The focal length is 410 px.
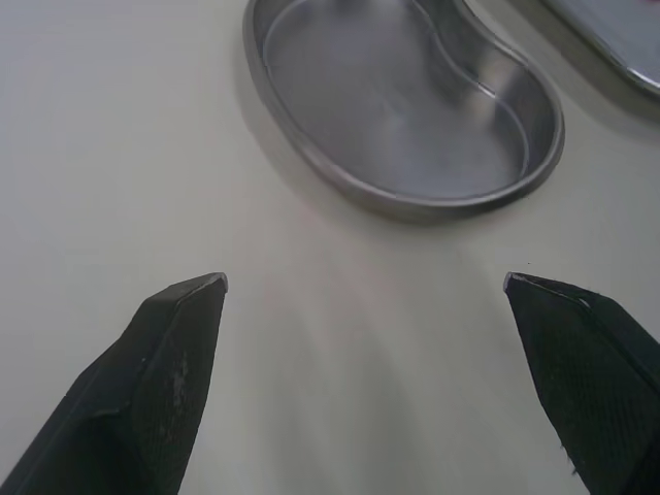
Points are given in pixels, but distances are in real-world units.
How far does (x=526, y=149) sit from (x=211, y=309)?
0.15 meters

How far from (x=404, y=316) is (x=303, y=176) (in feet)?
0.24

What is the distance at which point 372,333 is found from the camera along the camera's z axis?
0.15m

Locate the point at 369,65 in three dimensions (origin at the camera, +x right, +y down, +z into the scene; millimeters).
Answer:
(19, -91, 205)

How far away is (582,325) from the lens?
7.2 cm

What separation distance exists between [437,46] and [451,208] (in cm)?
9.8

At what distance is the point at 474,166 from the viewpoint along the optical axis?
179 mm

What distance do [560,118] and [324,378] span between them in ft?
0.47

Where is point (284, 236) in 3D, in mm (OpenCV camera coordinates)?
(-19, -4, 163)

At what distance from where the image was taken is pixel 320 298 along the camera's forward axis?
154 millimetres

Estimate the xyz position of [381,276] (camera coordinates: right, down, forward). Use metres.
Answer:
(0.019, 0.012, 0.158)

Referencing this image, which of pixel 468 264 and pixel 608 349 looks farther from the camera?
pixel 468 264

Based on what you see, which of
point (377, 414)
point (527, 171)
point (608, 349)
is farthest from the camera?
point (527, 171)

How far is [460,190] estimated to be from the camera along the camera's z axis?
0.17 m

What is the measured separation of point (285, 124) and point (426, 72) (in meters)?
0.08

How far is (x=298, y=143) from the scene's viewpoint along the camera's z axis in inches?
6.45

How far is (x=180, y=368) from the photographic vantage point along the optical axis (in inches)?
2.78

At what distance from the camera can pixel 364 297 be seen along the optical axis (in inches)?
6.12

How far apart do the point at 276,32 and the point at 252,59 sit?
23 millimetres

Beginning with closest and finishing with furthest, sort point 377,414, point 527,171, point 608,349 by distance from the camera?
point 608,349 → point 377,414 → point 527,171

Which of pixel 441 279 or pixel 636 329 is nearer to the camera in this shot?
pixel 636 329

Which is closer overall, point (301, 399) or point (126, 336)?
point (126, 336)

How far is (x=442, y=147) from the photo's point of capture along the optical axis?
0.609 ft
